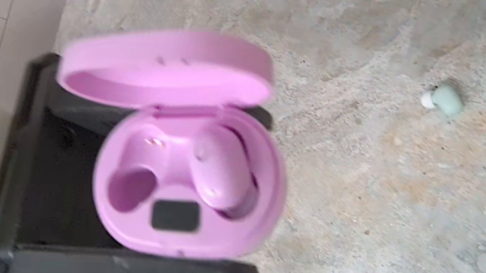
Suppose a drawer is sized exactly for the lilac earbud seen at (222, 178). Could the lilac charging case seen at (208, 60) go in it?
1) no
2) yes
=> 1)
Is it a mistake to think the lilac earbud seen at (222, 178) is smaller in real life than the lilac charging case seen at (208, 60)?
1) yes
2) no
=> 2)
